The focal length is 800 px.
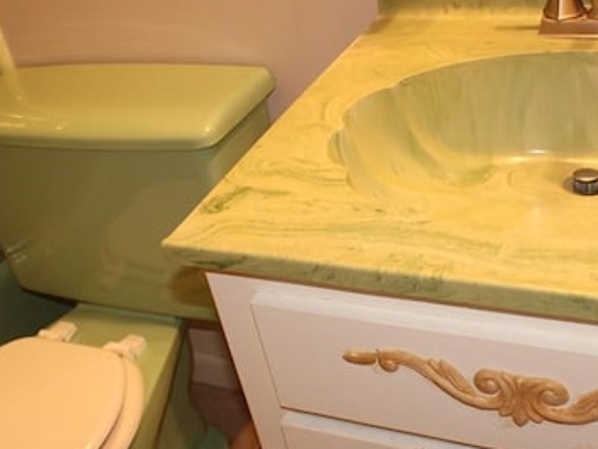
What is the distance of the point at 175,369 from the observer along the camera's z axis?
146cm

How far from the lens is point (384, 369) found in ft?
2.47

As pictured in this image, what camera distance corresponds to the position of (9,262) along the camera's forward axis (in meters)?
1.54

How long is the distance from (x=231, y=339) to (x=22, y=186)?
65 cm

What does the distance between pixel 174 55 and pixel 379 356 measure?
2.60 ft

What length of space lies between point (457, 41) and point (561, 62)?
14 cm

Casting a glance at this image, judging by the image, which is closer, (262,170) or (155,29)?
(262,170)

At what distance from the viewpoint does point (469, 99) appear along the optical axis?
0.99 meters

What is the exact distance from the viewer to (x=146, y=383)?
52.2 inches

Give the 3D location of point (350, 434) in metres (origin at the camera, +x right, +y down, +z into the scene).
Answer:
(0.06, 0.22, 0.85)

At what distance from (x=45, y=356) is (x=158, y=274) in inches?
8.8

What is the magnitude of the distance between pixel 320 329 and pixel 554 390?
222mm

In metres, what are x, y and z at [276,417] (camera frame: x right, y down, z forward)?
(-0.03, 0.22, 0.89)

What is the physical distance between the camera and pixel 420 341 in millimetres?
713

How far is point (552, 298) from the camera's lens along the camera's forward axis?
597 millimetres

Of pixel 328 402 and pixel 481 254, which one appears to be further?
pixel 328 402

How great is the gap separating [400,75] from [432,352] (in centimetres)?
39

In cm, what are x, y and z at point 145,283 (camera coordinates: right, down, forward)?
(-26, 10, 137)

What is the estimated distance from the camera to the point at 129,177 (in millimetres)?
1239

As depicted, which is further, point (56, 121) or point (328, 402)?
point (56, 121)

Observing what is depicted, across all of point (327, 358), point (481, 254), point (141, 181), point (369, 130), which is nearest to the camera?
point (481, 254)

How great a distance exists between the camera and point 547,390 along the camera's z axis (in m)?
0.68

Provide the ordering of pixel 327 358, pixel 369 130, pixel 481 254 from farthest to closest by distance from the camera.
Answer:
1. pixel 369 130
2. pixel 327 358
3. pixel 481 254
